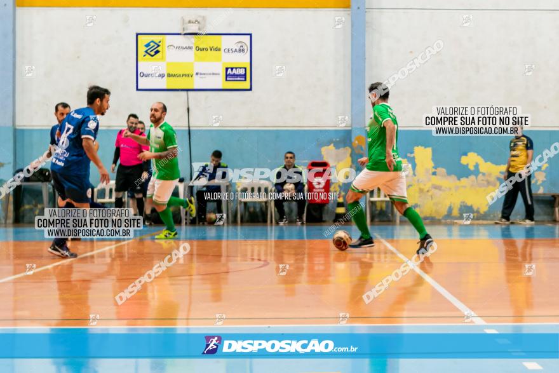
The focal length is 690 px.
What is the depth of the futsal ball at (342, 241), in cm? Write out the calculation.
Opposite edges: (342, 230), (342, 250)
True size: about 28.8 cm
Size in pixels = 250 - 230 = 20 px
Depth = focal length * true size / size in pixels = 690 * 28.8 / 20 = 993.6 cm
